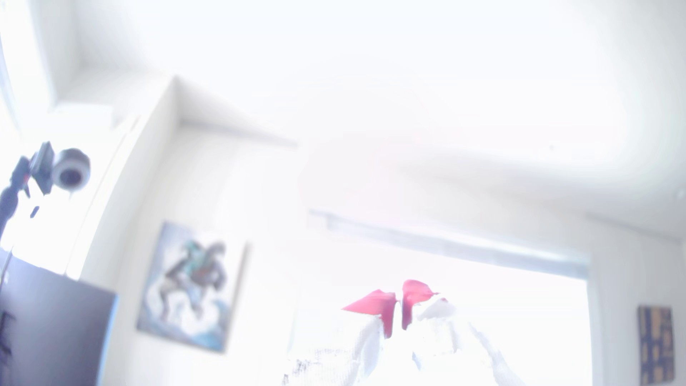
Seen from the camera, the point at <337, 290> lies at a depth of 96 cm.
